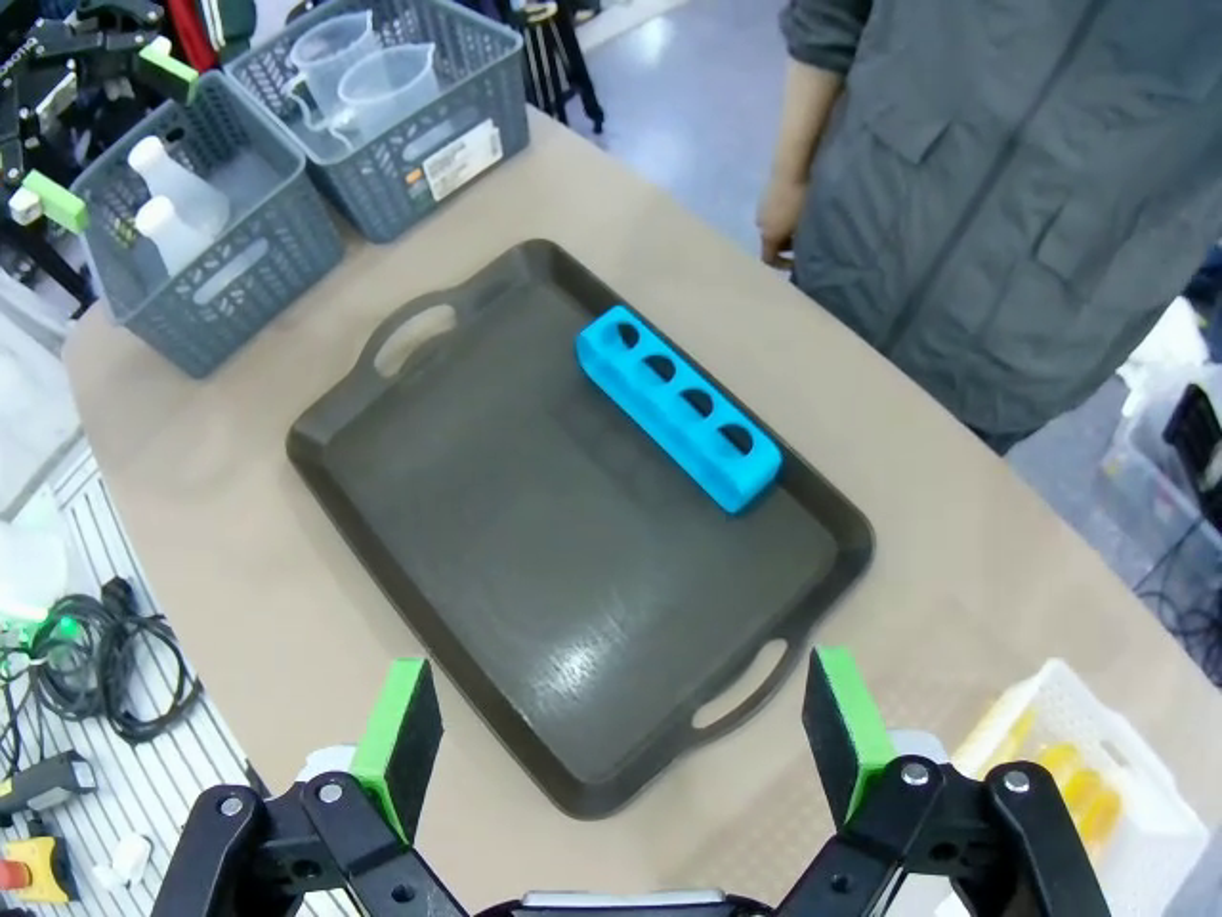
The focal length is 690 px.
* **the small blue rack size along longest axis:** 17.1 cm
